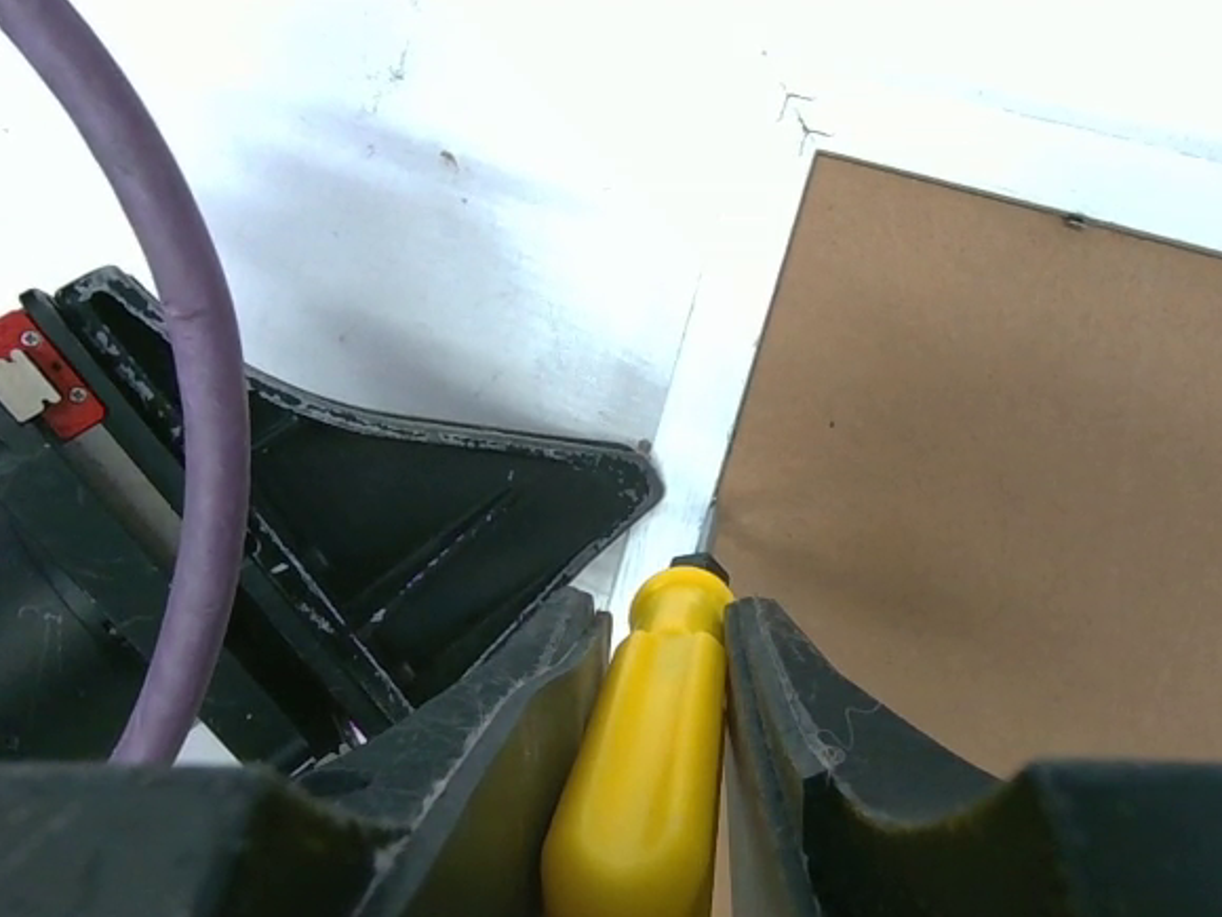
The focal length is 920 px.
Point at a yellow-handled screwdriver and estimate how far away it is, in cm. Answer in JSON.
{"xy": [643, 789], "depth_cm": 9.7}
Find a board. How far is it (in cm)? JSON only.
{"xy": [1161, 475], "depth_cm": 20.3}
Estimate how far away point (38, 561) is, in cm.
14.5
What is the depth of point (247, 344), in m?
0.26
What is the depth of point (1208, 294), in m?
0.20
